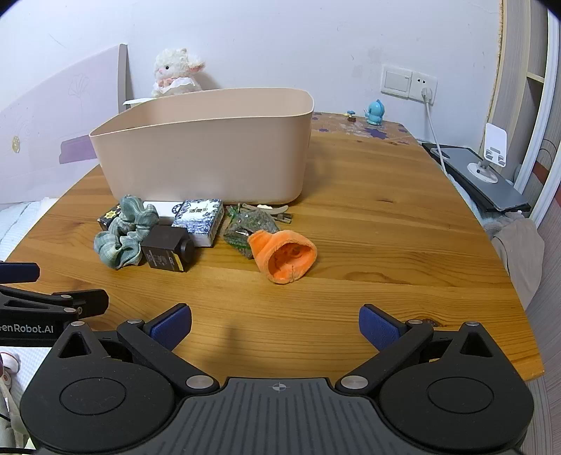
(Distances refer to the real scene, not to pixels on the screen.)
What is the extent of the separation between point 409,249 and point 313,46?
2.026 ft

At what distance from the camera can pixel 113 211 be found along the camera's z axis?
286 millimetres

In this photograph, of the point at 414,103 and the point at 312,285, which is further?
the point at 414,103

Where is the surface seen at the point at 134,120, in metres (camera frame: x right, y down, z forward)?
(-0.247, -0.215, 0.360)

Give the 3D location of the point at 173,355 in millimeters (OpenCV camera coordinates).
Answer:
(-31, 32, 68)

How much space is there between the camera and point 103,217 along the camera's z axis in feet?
0.912

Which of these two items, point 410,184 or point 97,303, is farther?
point 410,184

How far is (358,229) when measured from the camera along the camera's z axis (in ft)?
0.963

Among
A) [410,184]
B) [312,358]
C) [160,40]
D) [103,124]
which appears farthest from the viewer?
[160,40]

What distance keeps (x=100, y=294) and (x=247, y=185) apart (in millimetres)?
196

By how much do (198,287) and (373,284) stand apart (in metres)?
0.163

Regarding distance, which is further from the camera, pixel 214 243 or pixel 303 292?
pixel 214 243

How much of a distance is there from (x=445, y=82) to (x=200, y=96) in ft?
2.261

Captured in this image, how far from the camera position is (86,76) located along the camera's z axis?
1.827 feet

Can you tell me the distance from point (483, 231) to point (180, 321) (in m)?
0.394

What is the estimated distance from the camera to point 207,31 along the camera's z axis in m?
0.536

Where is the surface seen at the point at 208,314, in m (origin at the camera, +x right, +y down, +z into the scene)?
(-0.059, 0.058, 0.210)

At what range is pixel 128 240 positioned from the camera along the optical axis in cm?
24.0

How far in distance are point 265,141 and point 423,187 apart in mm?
282

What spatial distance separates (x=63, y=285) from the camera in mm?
223

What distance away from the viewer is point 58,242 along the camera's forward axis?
10.91 inches

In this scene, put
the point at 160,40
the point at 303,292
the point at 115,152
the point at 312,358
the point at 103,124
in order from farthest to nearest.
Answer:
the point at 160,40
the point at 103,124
the point at 115,152
the point at 303,292
the point at 312,358

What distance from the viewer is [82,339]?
68 millimetres
